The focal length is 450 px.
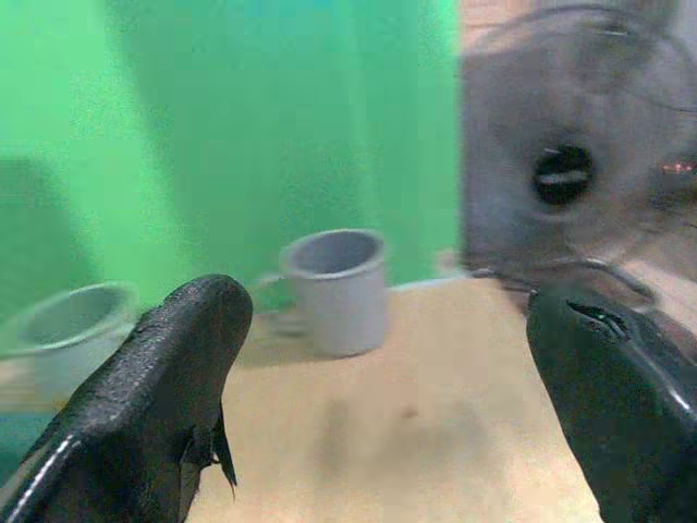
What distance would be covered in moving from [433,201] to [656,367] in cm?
37.0

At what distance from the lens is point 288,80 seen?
1.171ft

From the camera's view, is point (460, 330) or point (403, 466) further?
point (460, 330)

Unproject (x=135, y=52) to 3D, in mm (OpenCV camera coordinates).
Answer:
(-162, -158, 332)

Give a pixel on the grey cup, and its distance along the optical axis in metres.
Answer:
(334, 284), 0.336 metres

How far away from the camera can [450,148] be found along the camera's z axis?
40.5cm

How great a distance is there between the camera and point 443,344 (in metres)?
0.362

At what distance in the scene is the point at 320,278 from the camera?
331 mm

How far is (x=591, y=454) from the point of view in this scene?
0.255ft

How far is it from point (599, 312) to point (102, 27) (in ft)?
1.237

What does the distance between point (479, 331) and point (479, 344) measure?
0.018 meters

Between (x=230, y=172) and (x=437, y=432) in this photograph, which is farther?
(x=230, y=172)

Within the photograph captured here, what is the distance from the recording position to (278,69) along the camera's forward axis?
352 millimetres

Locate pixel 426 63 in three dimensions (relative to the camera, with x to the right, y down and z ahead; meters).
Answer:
(0.062, -0.165, 0.367)

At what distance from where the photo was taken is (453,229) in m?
0.444

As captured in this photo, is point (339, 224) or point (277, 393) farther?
point (339, 224)

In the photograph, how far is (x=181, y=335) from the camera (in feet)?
0.233

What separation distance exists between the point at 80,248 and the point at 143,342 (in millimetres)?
380
